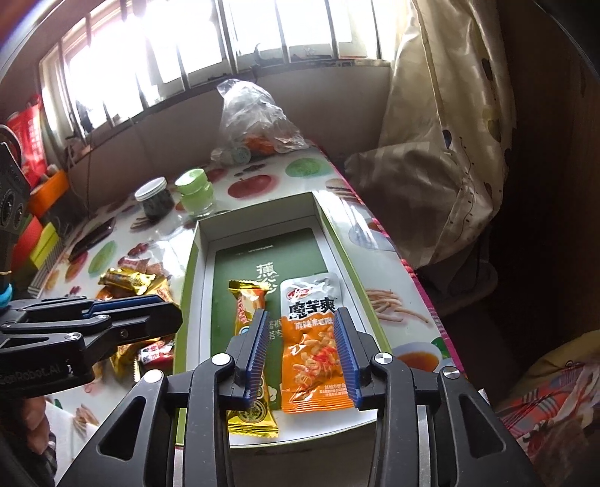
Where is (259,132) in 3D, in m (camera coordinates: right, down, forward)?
(-0.083, -0.254, 0.424)

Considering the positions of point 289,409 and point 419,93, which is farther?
point 419,93

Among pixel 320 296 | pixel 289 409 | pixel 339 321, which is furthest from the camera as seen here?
pixel 320 296

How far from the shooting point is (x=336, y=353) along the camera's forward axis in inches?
6.16

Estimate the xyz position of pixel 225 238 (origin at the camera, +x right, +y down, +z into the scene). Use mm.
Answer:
(-95, -22, 285)

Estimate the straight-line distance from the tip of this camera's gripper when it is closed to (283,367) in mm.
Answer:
56

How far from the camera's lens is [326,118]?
56.6 centimetres

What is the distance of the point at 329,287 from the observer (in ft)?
0.668

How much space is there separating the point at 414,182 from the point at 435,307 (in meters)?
0.333

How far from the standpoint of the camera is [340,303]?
0.632 ft

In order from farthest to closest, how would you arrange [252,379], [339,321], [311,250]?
1. [311,250]
2. [339,321]
3. [252,379]

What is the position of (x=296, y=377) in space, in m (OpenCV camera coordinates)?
(-0.002, 0.087, 0.148)

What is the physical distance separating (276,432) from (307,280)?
0.135 metres

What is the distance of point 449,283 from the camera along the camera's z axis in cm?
52.3

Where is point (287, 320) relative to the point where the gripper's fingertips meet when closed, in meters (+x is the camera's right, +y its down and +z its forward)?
(-0.011, 0.018, 0.056)

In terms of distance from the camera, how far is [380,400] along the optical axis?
6.3 cm

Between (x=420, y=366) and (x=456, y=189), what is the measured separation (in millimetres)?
471

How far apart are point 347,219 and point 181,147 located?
0.546 metres

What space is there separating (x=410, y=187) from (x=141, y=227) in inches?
23.41

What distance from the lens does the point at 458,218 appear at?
424mm

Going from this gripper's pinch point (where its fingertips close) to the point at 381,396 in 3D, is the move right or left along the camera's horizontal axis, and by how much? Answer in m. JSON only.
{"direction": "right", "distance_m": 0.026}

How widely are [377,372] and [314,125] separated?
2.122 ft

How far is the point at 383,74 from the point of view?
487 mm

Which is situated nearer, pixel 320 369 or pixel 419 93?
pixel 320 369

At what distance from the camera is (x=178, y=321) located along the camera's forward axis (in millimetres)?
116

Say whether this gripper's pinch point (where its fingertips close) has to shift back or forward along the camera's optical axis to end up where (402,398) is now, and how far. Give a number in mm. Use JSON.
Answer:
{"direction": "back", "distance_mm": 74}
